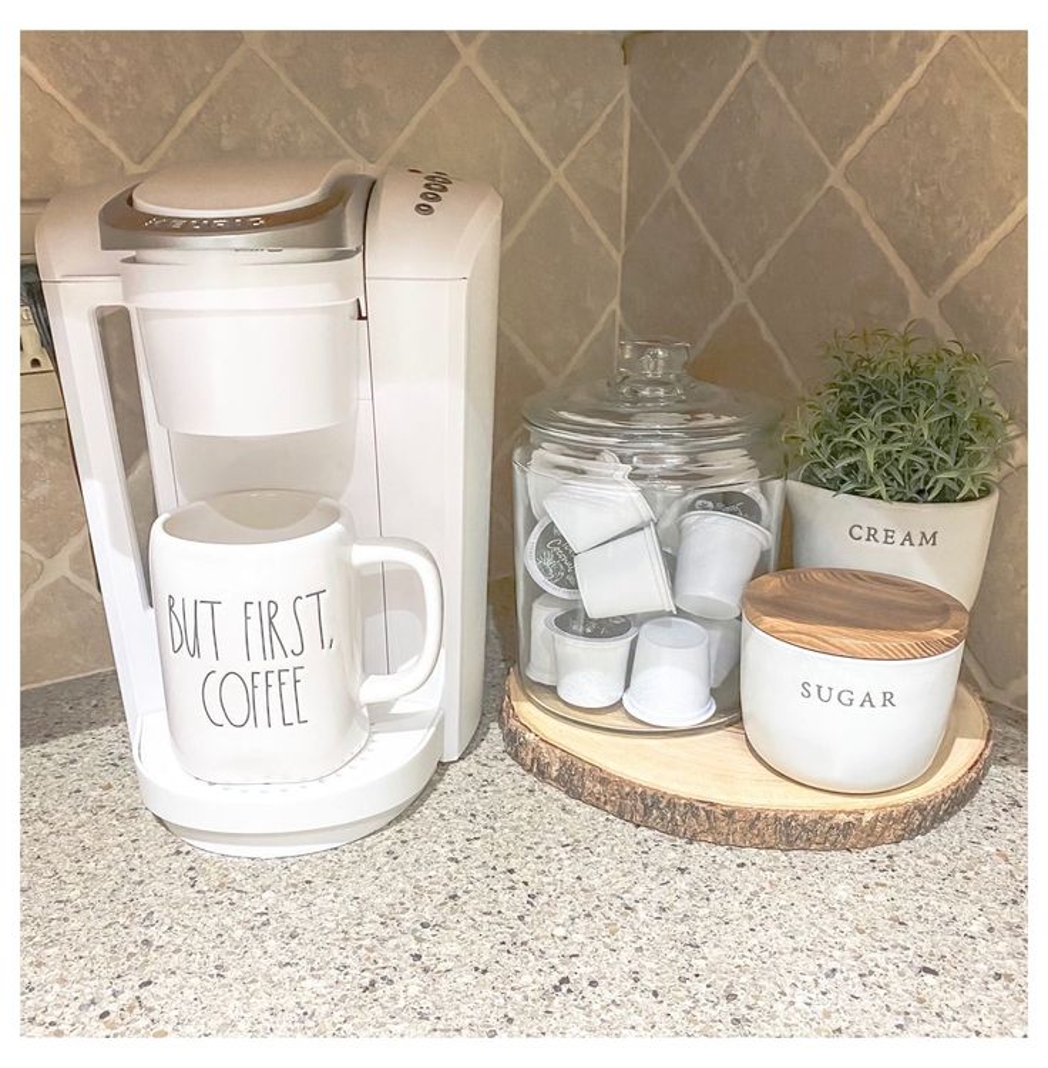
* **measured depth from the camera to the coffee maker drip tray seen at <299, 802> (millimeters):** 742
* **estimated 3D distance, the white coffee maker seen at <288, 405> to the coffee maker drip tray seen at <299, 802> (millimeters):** 189
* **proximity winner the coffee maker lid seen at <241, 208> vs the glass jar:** coffee maker lid
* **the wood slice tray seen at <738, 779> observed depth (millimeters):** 775
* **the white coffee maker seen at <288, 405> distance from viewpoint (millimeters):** 702
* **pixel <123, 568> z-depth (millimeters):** 785
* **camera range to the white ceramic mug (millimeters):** 725
